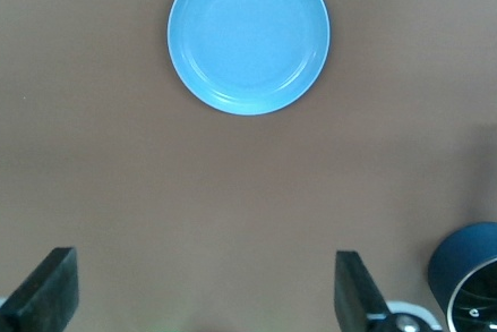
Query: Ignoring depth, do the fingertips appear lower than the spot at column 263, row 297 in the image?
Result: no
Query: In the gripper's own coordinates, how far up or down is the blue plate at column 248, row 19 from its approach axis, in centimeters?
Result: 11.6 centimeters up
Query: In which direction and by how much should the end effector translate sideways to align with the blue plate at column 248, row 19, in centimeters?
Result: 2.6 centimeters right
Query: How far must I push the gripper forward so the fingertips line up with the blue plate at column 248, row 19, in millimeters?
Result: about 401 millimeters
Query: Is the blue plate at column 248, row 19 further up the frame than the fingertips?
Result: yes
